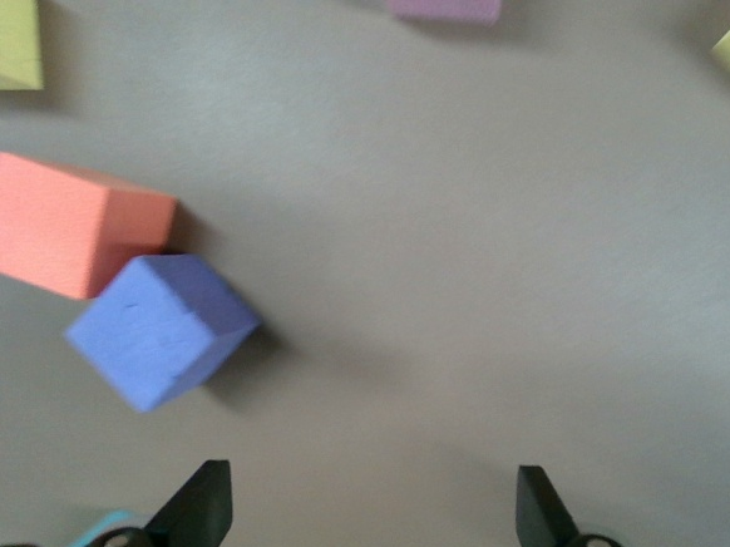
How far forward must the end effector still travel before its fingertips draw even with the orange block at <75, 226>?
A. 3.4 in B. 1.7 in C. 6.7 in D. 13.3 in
A
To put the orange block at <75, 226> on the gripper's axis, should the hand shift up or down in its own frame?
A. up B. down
A
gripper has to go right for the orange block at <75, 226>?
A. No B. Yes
A
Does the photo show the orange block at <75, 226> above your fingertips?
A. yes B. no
A
